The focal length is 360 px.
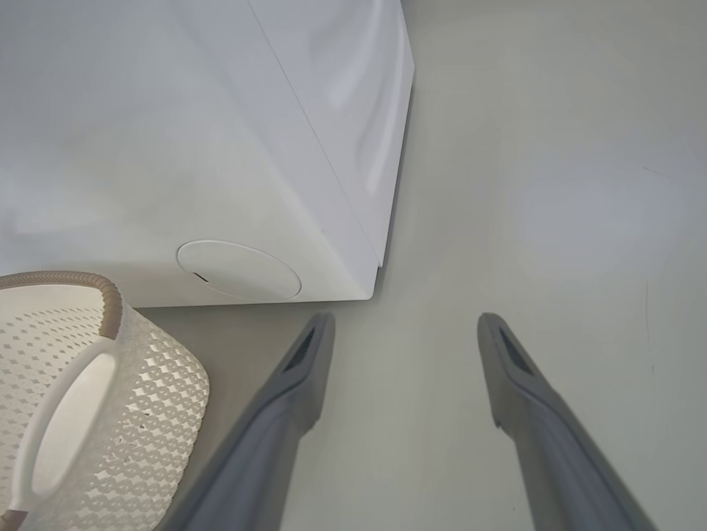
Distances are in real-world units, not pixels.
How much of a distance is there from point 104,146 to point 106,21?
3.21 inches

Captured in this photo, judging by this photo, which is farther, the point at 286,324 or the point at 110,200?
the point at 286,324

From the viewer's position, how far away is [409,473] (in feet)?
0.834

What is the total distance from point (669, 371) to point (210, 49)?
13.05 inches

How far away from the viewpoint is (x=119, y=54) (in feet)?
0.516

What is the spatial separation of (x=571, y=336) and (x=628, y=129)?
0.260 metres

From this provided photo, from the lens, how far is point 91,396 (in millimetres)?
258

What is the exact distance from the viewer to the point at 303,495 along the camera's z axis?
0.274 meters

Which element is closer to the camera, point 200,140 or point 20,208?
point 200,140

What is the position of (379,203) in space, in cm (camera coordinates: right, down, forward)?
(2.7, -6.3, 36.7)

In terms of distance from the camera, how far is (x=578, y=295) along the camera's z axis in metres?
0.279

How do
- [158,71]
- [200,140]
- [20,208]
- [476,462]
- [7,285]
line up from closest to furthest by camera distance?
[158,71], [200,140], [476,462], [20,208], [7,285]

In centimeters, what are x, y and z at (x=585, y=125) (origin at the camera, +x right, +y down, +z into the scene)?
(26.4, -16.0, 38.6)

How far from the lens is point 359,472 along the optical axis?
10.55 inches

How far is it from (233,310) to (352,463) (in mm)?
208

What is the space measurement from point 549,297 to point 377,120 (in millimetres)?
242

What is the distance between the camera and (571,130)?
0.388 m

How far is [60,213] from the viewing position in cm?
28.2

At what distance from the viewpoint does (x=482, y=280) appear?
32.0 centimetres

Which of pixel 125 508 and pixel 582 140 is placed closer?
pixel 125 508

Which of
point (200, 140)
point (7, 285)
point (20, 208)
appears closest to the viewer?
point (200, 140)

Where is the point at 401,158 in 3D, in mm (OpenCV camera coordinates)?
(62, -136, 460)

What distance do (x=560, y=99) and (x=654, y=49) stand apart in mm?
152
